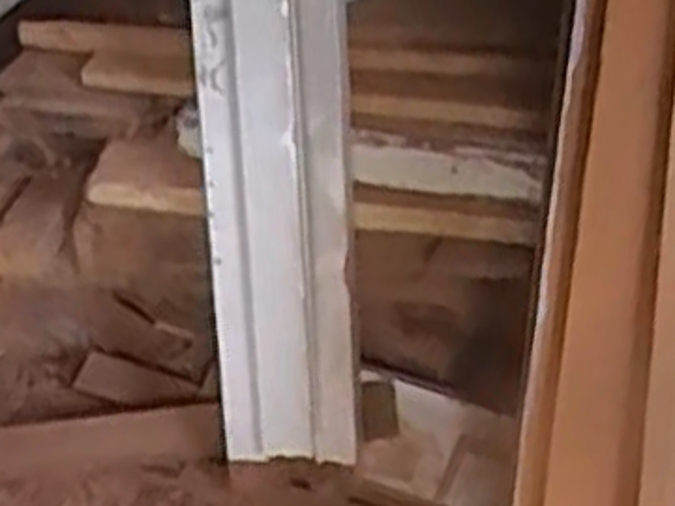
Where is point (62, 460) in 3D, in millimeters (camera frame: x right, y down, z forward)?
(-342, 260, 1580)

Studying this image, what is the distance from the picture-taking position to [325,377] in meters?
1.353

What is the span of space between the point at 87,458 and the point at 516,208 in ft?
2.149

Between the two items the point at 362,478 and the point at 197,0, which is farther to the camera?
the point at 362,478

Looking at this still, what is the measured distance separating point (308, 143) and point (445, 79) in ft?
0.783

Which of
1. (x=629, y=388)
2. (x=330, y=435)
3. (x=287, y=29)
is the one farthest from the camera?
(x=330, y=435)

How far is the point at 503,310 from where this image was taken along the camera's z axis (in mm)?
1387

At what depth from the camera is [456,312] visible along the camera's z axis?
143.5 centimetres

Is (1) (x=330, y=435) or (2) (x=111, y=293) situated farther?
(2) (x=111, y=293)

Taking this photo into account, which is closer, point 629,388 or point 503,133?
point 629,388

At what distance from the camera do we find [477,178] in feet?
4.266

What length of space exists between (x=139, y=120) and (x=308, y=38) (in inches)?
10.91

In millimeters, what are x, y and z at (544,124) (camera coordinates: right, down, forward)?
(215, -134, 1246)

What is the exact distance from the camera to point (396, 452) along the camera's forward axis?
1.479 metres

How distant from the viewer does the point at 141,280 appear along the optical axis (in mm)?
1645

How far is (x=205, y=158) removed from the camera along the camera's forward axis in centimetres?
131.1

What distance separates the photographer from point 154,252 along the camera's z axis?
5.319 feet

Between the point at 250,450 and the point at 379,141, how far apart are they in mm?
395

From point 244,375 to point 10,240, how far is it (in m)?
0.377

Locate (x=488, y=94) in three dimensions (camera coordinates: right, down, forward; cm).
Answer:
(16.6, -17.5, 132.5)

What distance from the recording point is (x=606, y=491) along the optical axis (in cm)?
112.7

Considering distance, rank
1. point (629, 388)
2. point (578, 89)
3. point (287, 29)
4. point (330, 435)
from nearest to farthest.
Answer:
point (578, 89), point (629, 388), point (287, 29), point (330, 435)

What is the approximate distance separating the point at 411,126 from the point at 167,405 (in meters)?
0.503
